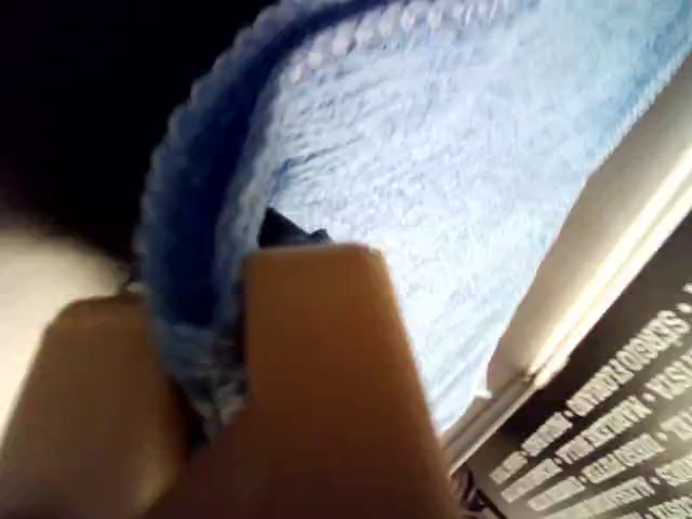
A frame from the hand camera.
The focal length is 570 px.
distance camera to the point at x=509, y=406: 65.9 centimeters.
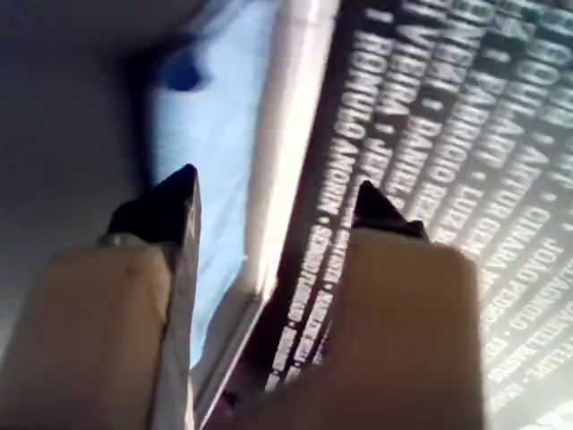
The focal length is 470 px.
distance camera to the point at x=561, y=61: 47.7 centimeters.
